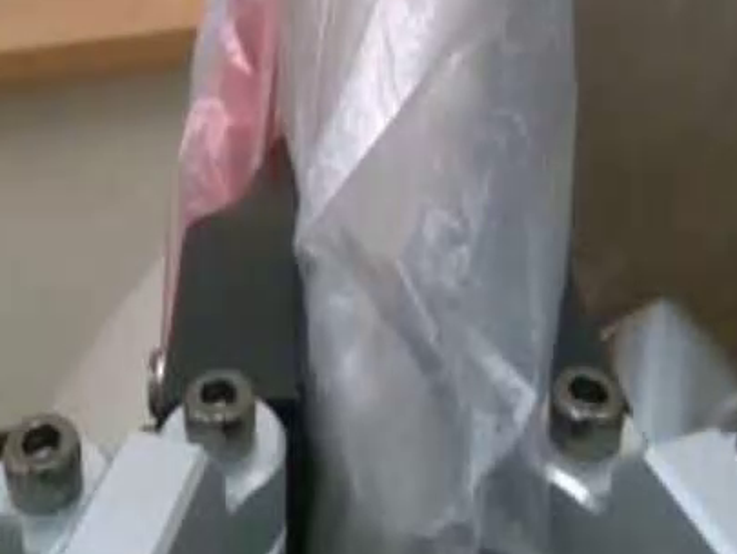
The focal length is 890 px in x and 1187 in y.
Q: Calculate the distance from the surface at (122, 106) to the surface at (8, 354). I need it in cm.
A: roughly 12.6 centimeters
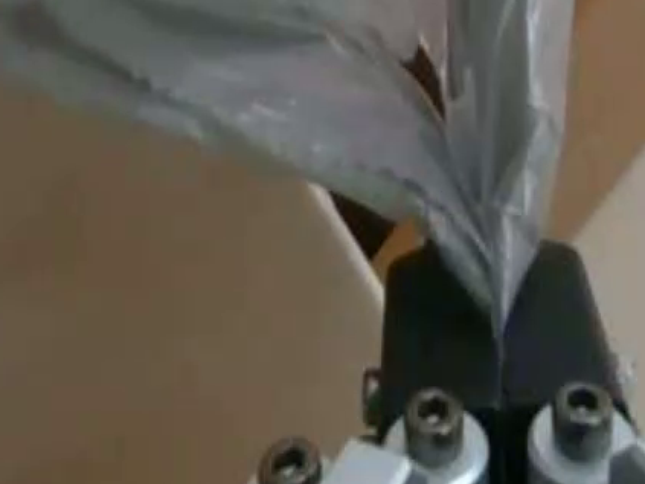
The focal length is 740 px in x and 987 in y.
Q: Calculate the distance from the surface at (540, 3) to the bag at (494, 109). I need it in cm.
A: roughly 1.4 centimeters
